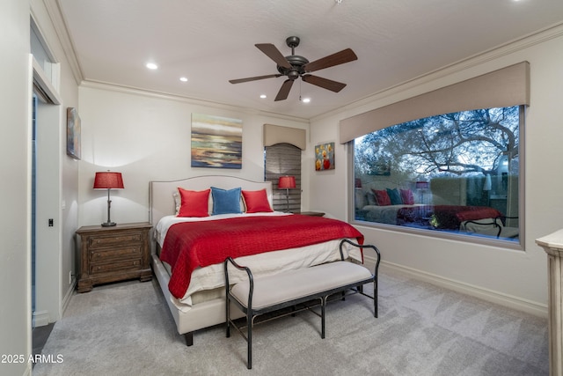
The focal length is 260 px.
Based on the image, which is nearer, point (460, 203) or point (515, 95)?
point (515, 95)

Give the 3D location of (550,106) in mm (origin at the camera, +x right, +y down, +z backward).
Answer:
(2658, -809, -2605)

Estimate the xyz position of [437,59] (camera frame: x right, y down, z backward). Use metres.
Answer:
(1.87, -1.54, -3.15)

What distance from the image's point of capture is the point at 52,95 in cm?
231

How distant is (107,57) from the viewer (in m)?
3.11

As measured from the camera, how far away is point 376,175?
4547 mm

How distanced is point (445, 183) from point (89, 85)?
17.0 feet

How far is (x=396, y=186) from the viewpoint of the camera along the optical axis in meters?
4.23

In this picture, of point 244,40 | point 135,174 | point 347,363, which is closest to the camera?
point 347,363

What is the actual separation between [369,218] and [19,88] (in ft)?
14.8

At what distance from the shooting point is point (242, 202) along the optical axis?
14.8 ft

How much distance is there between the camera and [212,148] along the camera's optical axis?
4.71 m

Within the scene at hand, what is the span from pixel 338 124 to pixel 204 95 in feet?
8.18

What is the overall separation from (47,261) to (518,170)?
482cm

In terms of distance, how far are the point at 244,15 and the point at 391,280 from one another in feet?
11.6

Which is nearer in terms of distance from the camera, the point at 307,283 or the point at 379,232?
the point at 307,283

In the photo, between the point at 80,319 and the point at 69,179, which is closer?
the point at 80,319

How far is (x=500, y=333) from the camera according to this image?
2287 millimetres

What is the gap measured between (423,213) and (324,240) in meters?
1.87

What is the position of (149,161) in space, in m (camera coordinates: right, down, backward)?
(-2.12, -0.42, -4.22)

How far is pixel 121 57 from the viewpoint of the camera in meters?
3.11

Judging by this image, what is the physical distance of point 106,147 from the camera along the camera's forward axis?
3893mm

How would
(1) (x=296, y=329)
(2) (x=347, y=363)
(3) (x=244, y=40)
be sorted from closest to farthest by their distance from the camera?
(2) (x=347, y=363), (1) (x=296, y=329), (3) (x=244, y=40)
